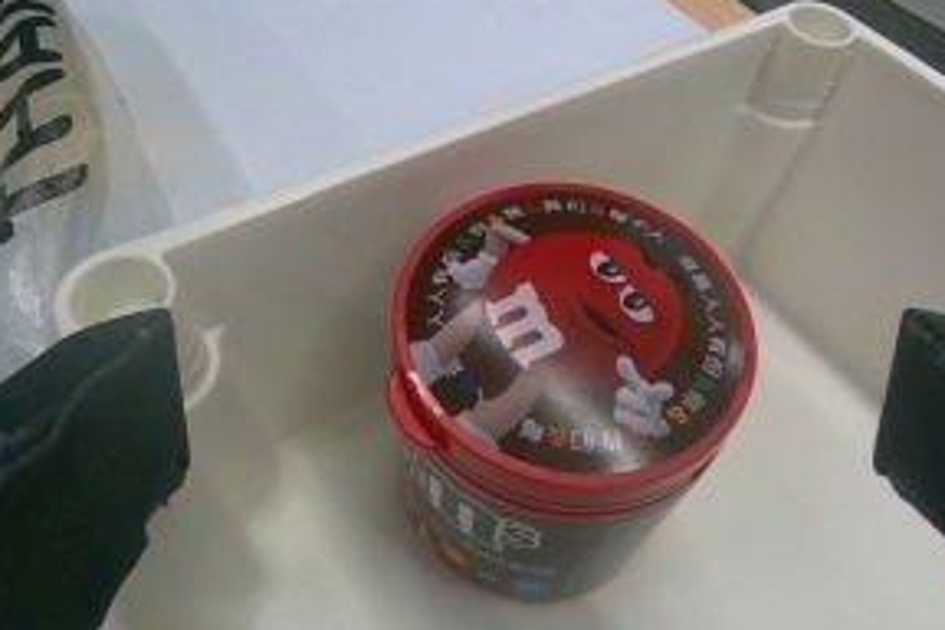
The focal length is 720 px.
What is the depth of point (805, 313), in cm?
21.6
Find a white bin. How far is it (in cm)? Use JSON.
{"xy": [881, 201], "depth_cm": 18.6}
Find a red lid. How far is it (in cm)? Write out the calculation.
Location: (572, 326)
Endpoints: (395, 335), (755, 361)
Apparent size = sqrt((755 - 395)**2 + (361 - 335)**2) = 361 px
True size ~ 6.2 cm
Depth = focal length * true size / apparent size = 720 * 6.2 / 361 = 12.4 cm
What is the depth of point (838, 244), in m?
0.200
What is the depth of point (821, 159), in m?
0.195
